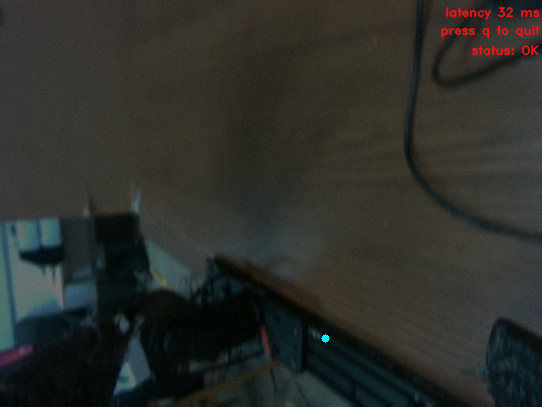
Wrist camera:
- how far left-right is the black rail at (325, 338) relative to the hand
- right: 0.5 inches
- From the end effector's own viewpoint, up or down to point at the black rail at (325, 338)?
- down
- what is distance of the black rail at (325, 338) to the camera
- 14.8 inches
